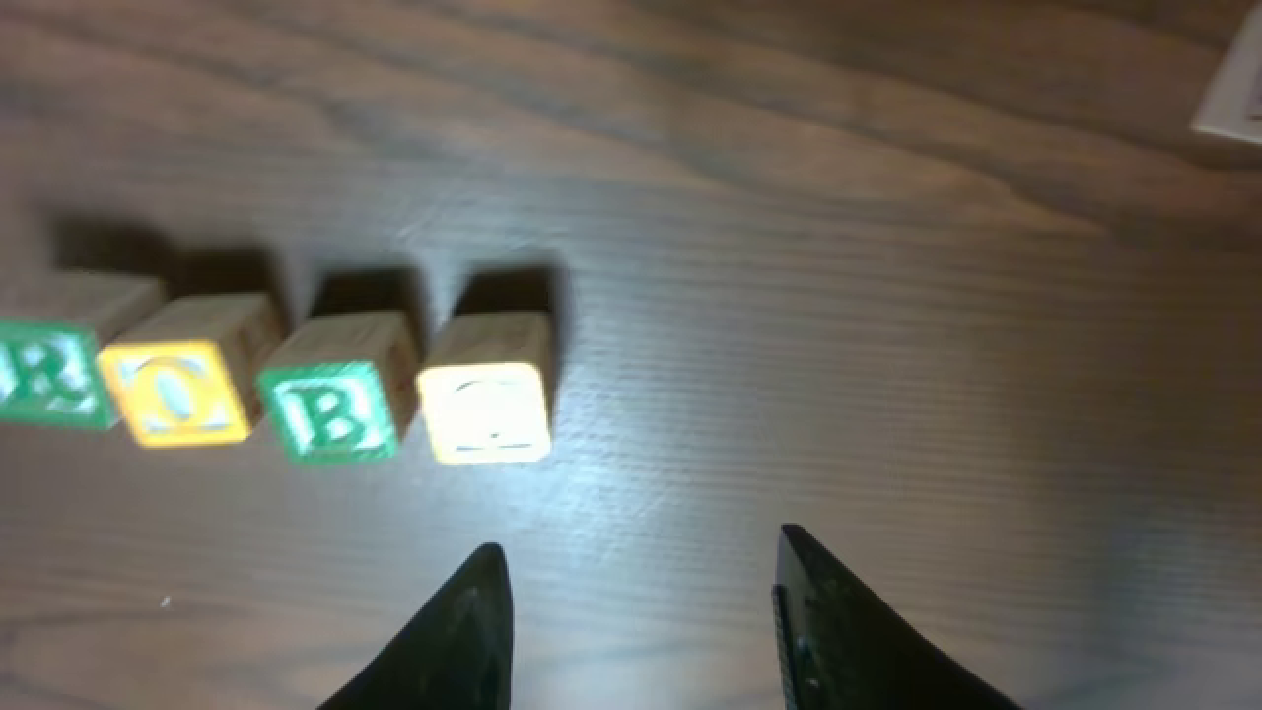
How wide do my fingers need to spread to hold the yellow block located at x=168, y=377? [centimeters] 3.1 cm
Camera distance of the yellow block located at x=168, y=377? [centimeters] 15.9 cm
How far off is the cube located at x=336, y=377 from whoever took this picture? [centimeters] 15.9 cm
